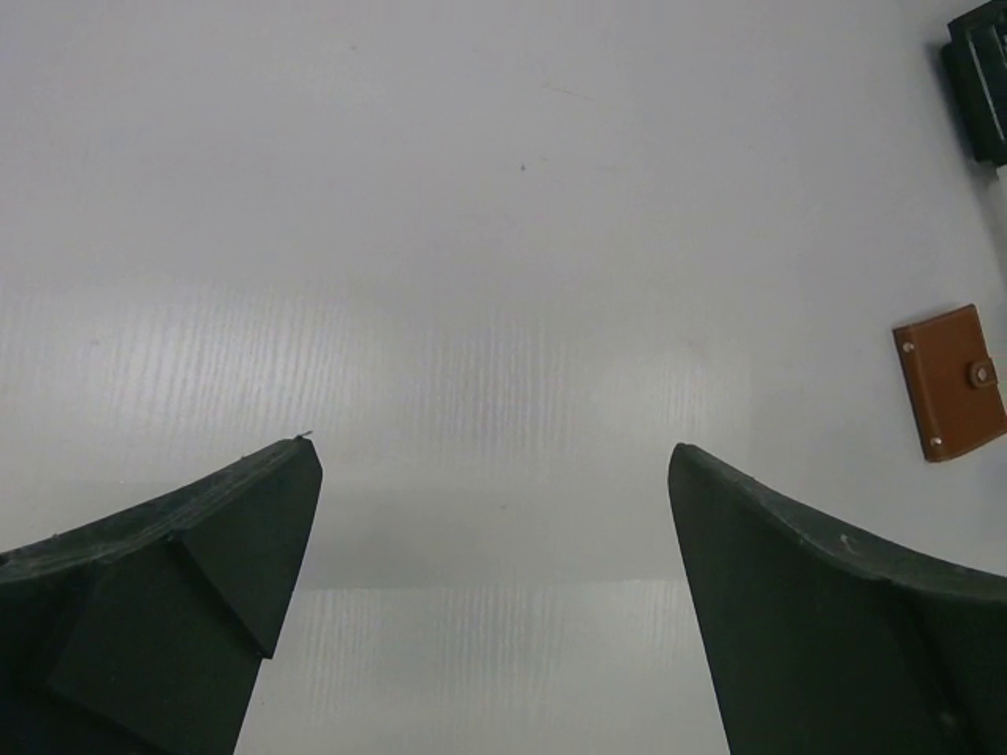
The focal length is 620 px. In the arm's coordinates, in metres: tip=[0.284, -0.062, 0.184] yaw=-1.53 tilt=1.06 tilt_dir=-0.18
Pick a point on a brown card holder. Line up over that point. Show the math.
Brown card holder: pixel (949, 368)
Going straight down, the gripper lands at: (375, 450)
Error right in the image ≈ 0.407 m
Error up in the image ≈ 0.064 m
Image right, in the arm's axes = (cos(yaw), sin(yaw)) = (cos(-1.53), sin(-1.53)) = (0.041, -0.999)
Image up, in the arm's axes = (-sin(yaw), cos(yaw)) = (0.999, 0.041)
Move = error right × image right + error up × image up = 0.407 × (0.041, -0.999) + 0.064 × (0.999, 0.041) = (0.081, -0.404) m
Target = tip + move = (0.284, -0.062) + (0.081, -0.404) = (0.365, -0.466) m
Distance to move = √(0.081² + (-0.404)²) = 0.412 m
Lined up before the move (within 0.02 m)? 0.412 ≥ 0.02, so no
